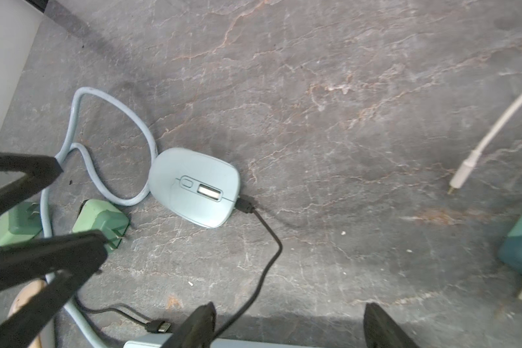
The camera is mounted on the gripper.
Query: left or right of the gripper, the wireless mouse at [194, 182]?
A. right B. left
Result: B
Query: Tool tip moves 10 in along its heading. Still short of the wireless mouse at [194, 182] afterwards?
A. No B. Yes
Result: A
